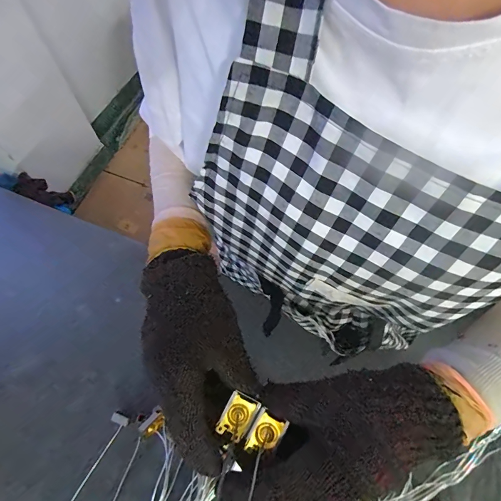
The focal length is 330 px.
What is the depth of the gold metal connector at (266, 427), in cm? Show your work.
Opposite edges: (265, 409), (244, 450)
Physical size ≈ 3.7 cm
Size in pixels = √((265 − 244)² + (450 − 409)²) = 46 px
Depth = focal length × physical size ÷ size in pixels = 330 × 3.7 ÷ 46 = 26.5 cm
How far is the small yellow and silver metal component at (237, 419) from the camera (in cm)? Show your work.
Opposite edges: (252, 398), (231, 440)
Physical size ≈ 3.9 cm
Size in pixels = √((252 − 231)² + (440 − 398)²) = 47 px
Depth = focal length × physical size ÷ size in pixels = 330 × 3.9 ÷ 47 = 27.4 cm
